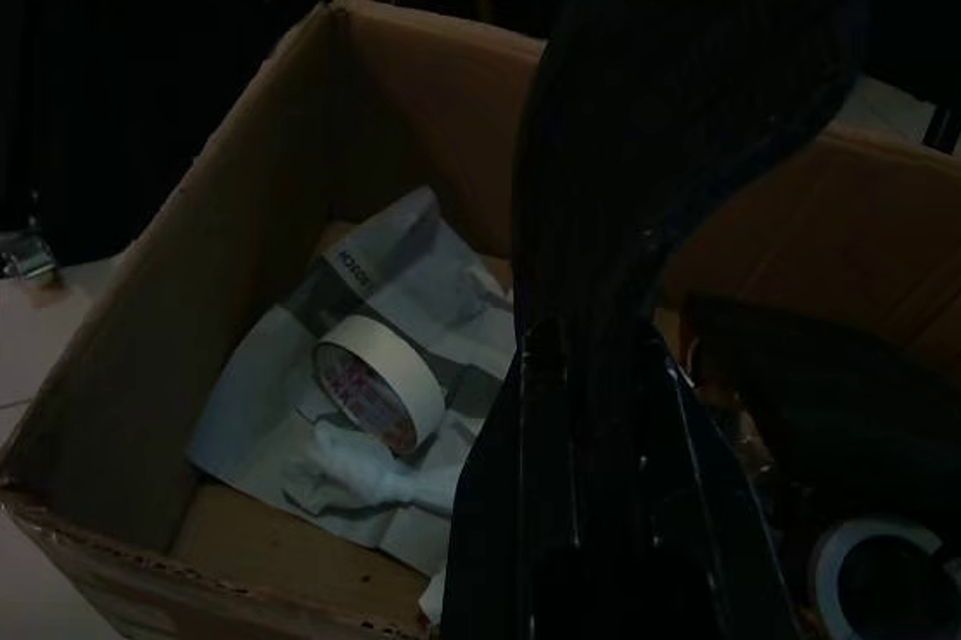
Q: What gripper opening do I need for the white tape roll at <370, 371>? (Unit: inches) Roughly is fine. Answer in JSON.
A: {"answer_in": 3}
Q: Looking at this photo, what's the depth of the white tape roll at <370, 371>? (Unit: inches) Roughly is fine. Answer in JSON.
A: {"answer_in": 14}
